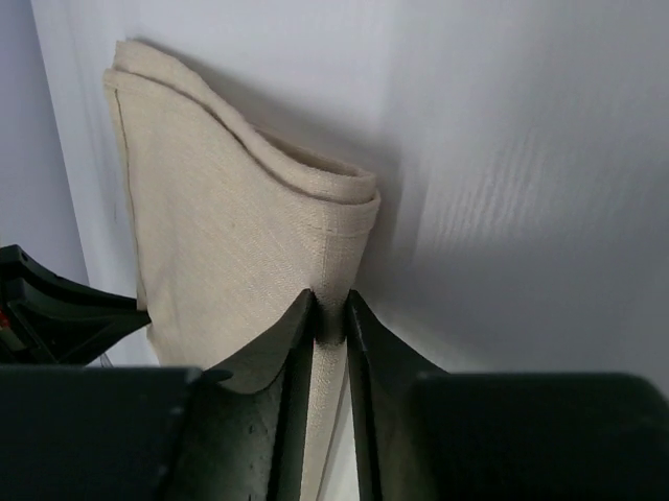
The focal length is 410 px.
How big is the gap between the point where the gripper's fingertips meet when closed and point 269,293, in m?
0.04

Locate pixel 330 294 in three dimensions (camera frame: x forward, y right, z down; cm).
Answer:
(13.7, -0.2, 1.5)

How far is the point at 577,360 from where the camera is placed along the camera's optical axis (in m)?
0.10

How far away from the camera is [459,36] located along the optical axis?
10.1 cm

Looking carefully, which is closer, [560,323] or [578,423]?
[578,423]

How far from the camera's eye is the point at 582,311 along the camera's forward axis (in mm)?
96

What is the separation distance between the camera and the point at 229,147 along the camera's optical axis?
0.17 metres

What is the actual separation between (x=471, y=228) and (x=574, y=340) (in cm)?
3.7

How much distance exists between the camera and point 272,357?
0.09 m

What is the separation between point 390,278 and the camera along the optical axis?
0.14m

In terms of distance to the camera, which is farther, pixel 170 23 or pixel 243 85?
pixel 170 23

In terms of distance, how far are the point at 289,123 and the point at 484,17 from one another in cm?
7.9

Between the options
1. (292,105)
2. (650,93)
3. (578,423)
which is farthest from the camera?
(292,105)

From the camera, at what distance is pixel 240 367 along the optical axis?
78mm

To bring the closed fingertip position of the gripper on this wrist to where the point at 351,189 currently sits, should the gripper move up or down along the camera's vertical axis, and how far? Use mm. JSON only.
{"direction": "up", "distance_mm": 36}

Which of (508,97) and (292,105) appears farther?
(292,105)

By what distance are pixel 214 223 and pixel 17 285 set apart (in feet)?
0.55

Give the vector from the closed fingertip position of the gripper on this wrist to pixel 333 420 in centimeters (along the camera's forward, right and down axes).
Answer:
(1.9, 0.2, 5.2)

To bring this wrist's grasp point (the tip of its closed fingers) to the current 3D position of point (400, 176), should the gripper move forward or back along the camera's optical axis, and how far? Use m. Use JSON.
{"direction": "back", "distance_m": 0.024}

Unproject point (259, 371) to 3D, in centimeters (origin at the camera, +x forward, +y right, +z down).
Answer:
(7.6, -1.4, 2.2)

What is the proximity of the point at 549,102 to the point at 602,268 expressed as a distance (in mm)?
39

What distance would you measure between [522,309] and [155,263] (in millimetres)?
265

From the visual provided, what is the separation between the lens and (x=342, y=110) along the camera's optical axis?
0.449 ft

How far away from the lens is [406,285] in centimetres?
13.5

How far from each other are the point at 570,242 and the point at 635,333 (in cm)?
2.4

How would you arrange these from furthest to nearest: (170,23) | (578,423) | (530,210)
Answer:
(170,23) > (530,210) > (578,423)

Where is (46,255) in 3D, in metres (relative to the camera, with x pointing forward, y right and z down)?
(0.578, -0.413, 0.007)
